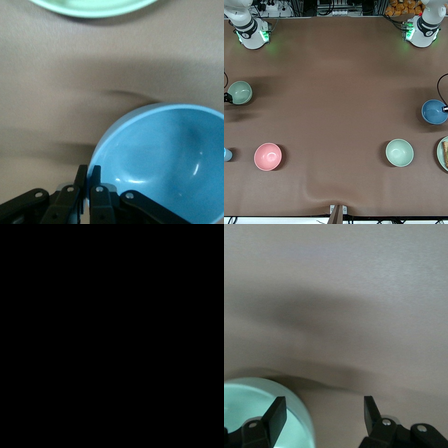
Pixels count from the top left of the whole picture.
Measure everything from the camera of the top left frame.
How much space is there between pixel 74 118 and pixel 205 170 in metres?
0.138

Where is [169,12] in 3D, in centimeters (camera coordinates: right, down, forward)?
(5.0, -8.7, 16.1)

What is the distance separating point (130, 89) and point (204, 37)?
81mm

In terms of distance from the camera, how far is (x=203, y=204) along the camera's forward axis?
0.557 feet

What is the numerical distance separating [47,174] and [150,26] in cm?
19.2

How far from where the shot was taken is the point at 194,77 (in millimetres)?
180

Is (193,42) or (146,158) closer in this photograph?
(193,42)

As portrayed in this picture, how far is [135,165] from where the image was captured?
0.196 m

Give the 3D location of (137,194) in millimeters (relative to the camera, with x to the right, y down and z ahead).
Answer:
(16, 51, 112)

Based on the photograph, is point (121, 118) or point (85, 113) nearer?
point (121, 118)

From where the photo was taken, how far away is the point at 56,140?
0.638 ft

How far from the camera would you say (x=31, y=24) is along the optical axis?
158mm

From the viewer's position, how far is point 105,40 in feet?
0.543

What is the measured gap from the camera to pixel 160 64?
17.5 cm

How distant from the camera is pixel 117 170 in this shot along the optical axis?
19.2cm

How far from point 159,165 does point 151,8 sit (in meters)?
0.152
